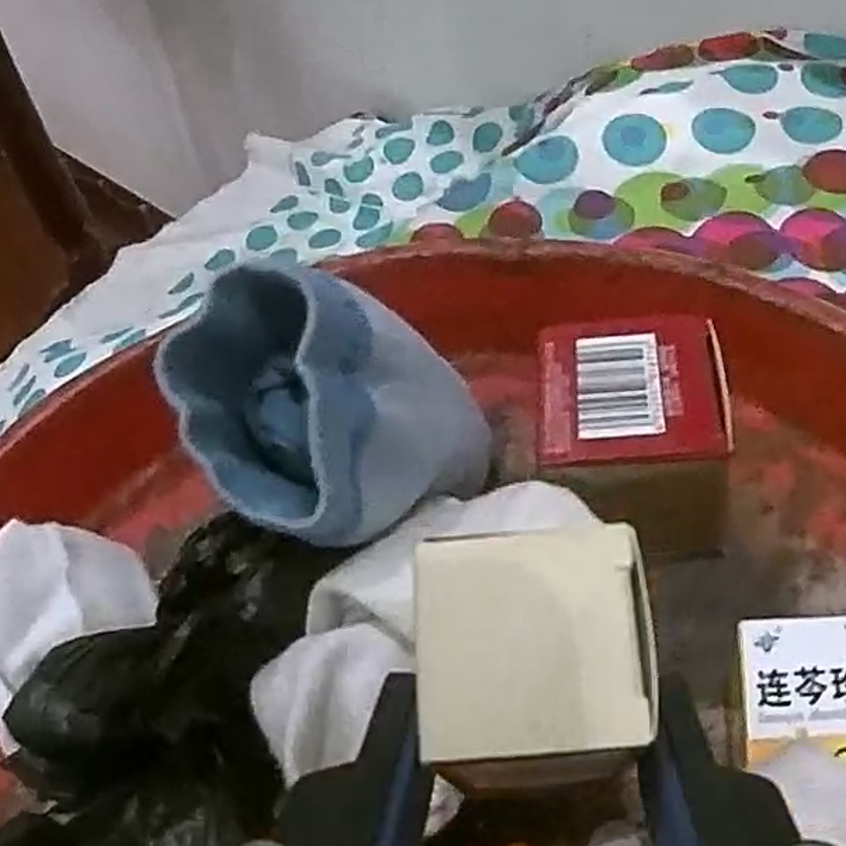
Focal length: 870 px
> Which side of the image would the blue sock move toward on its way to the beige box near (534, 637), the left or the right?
Right.
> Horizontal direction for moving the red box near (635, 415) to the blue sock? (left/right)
Left.
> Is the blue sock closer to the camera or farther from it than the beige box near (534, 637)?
Farther.
